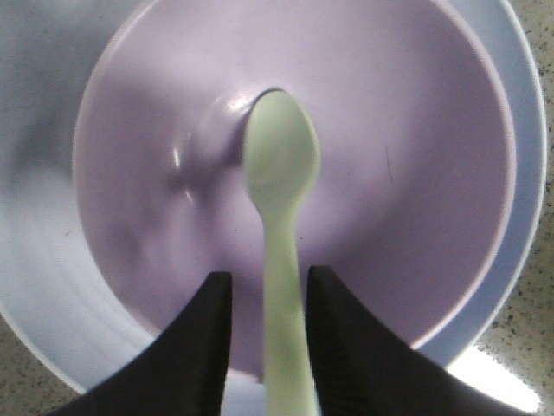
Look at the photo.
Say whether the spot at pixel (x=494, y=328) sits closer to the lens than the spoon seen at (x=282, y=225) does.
no
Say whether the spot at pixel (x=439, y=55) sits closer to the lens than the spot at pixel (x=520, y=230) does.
yes
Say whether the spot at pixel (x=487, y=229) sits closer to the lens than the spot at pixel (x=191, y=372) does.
no
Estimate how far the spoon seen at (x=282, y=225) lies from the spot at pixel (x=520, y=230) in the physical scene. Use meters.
Just about 0.093 m.
